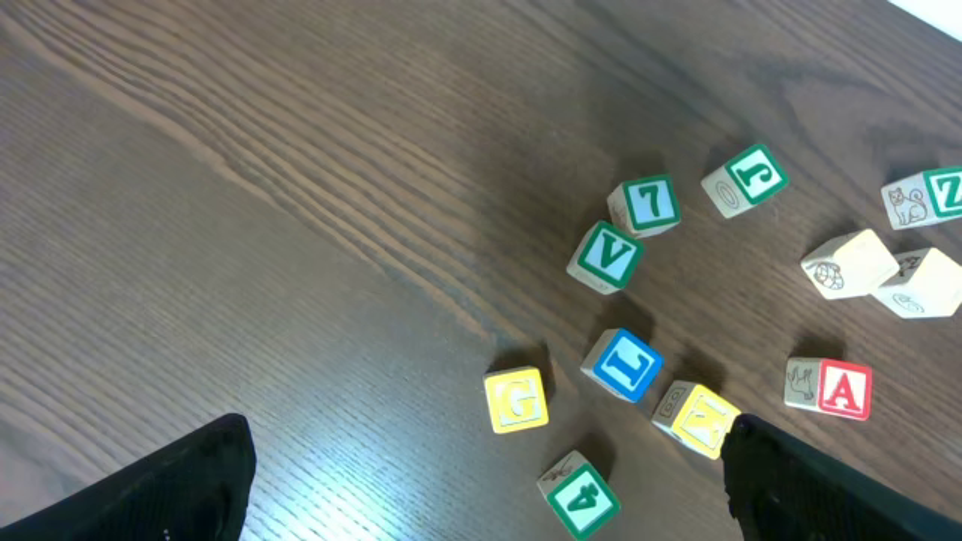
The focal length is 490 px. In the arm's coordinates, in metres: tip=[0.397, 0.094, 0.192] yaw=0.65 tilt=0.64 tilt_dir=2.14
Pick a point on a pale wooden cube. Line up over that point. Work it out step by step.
Pale wooden cube: at (850, 265)
Spot straight below the gripper: (461, 386)
Gap right in the picture ≈ 0.223 m
Gap up in the picture ≈ 0.072 m
Picture right, in the arm's axes = (cos(yaw), sin(yaw)) = (cos(0.65), sin(0.65)) = (0.796, 0.605)
Picture up, in the arm's axes = (-sin(yaw), cos(yaw)) = (-0.605, 0.796)
Move = gap right · picture right + gap up · picture up = 0.223 · (0.796, 0.605) + 0.072 · (-0.605, 0.796) = (0.134, 0.192) m
Target = tip + move = (0.397, 0.094) + (0.134, 0.192) = (0.531, 0.286) m
Length of the move = √(0.134² + 0.192²) = 0.234 m
Lined up already (within 0.02 m)? 0.234 ≥ 0.02, so no
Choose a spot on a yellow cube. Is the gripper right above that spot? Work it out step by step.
Yellow cube: at (513, 385)
Spot straight below the gripper: (461, 386)
Gap right in the picture ≈ 0.027 m
Gap up in the picture ≈ 0.002 m
Picture right, in the arm's axes = (cos(yaw), sin(yaw)) = (cos(0.65), sin(0.65)) = (0.796, 0.605)
Picture up, in the arm's axes = (-sin(yaw), cos(yaw)) = (-0.605, 0.796)
Move = gap right · picture right + gap up · picture up = 0.027 · (0.796, 0.605) + 0.002 · (-0.605, 0.796) = (0.020, 0.018) m
Target = tip + move = (0.397, 0.094) + (0.020, 0.018) = (0.417, 0.112) m
Length of the move = √(0.020² + 0.018²) = 0.027 m
Lined up (within 0.02 m)? 0.027 ≥ 0.02, so no
